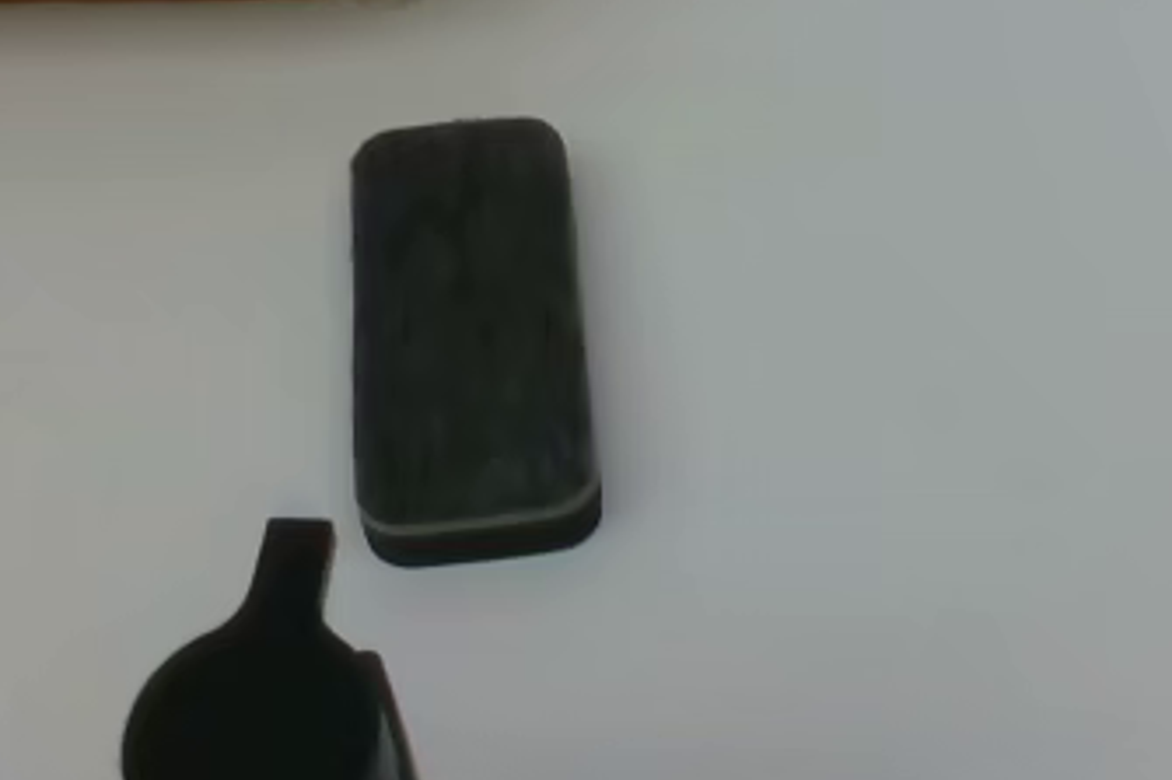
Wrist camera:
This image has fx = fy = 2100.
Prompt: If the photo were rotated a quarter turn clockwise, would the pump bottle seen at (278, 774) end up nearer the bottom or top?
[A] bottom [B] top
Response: [B] top

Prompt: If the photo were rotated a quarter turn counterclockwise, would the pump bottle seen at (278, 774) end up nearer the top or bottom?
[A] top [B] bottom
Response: [B] bottom

